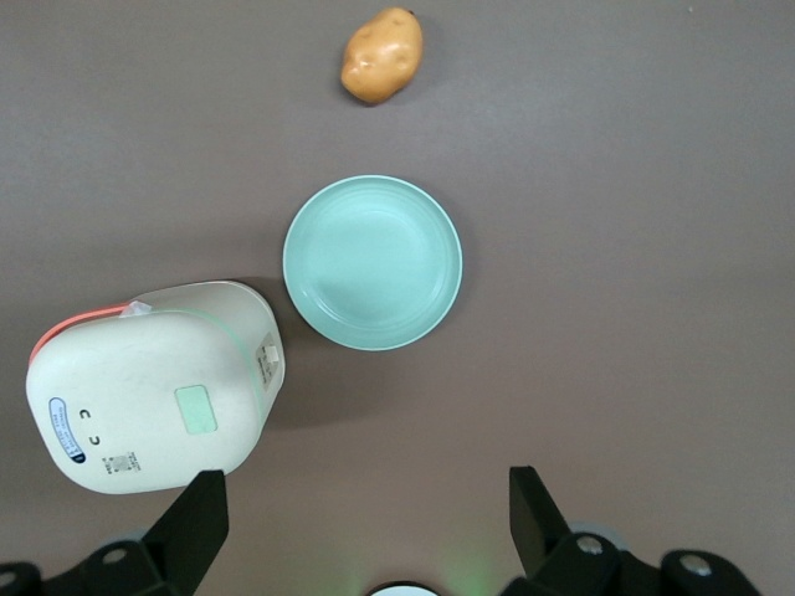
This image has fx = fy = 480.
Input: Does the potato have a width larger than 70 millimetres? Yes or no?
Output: Yes
